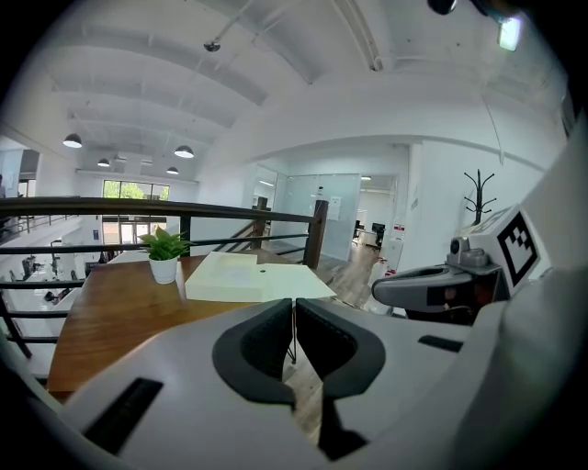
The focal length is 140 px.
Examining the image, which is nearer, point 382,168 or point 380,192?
point 382,168

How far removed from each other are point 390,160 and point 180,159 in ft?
22.114

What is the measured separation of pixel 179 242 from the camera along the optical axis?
1.404ft

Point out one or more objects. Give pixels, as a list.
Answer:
- coat stand (479, 190)

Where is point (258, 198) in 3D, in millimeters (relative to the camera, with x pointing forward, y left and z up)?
(2751, 697, 705)

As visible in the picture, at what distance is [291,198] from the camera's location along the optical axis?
456.4cm

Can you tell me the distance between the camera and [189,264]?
1.874 feet

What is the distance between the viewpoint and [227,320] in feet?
0.209

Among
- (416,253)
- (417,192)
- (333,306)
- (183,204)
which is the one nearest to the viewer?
(333,306)

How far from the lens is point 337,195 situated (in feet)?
12.140

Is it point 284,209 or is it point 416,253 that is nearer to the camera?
point 416,253

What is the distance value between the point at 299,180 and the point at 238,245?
2939mm

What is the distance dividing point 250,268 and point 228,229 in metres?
2.038

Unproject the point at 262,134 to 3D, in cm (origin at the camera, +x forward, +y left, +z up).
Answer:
(262.0, 66.2, 215.6)

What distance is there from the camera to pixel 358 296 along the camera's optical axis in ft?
6.174

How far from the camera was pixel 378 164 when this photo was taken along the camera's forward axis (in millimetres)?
2908

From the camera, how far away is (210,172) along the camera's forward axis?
4213 mm

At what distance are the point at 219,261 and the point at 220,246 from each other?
1940 mm
